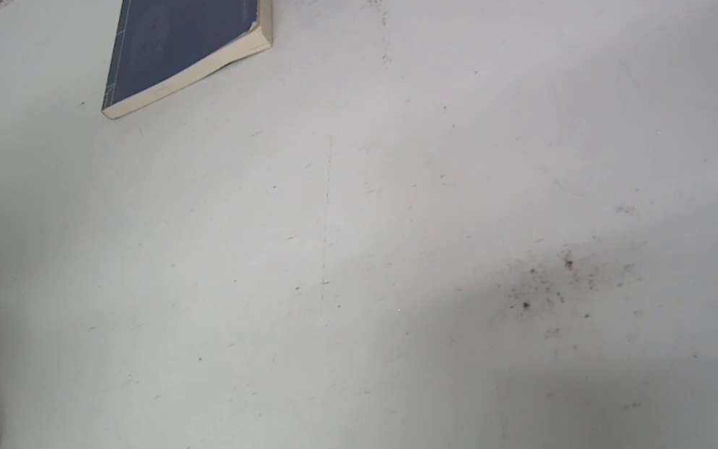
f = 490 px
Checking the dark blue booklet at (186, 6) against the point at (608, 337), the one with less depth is the point at (608, 337).
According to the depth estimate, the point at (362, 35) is 279 mm from the camera.
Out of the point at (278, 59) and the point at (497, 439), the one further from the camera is the point at (278, 59).
